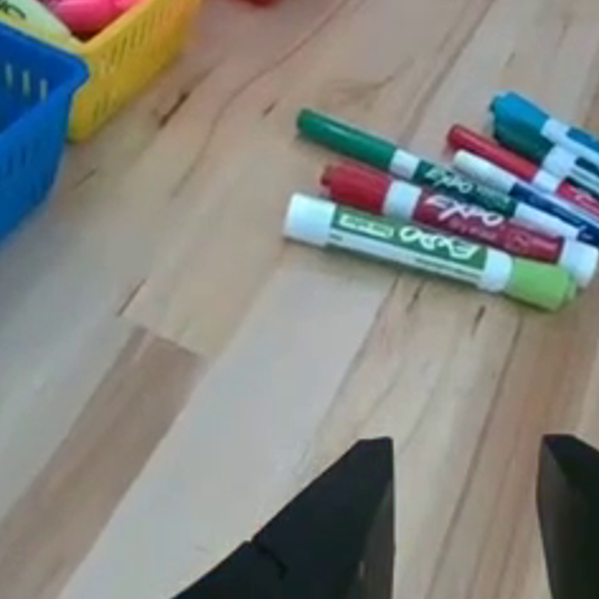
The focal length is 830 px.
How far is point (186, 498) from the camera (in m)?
0.259
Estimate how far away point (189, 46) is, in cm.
39.9
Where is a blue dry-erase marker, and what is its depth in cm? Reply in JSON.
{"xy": [513, 112], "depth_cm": 39.6}
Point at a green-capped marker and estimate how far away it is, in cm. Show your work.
Position in the image: (323, 224)
Edge pixels: (287, 213), (575, 293)
Apparent size = √((575 - 287)² + (293 - 213)²) = 299 px
True size ≈ 12.2 cm
Depth = focal length · true size / apparent size = 830 · 12.2 / 299 = 33.9 cm
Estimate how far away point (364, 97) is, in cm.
40.5
